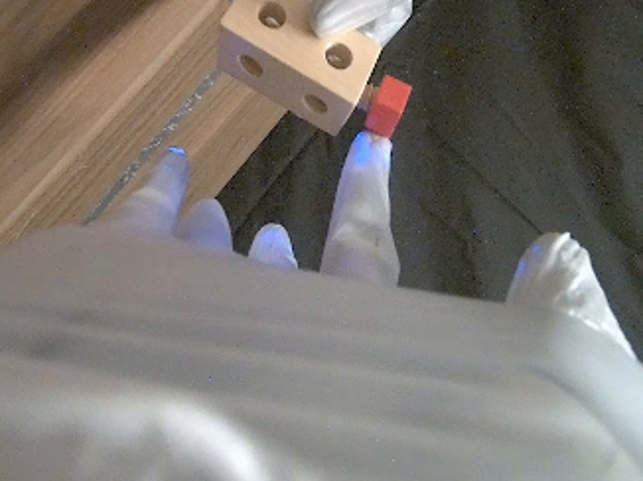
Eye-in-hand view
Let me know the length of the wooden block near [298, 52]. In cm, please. 6.2 cm
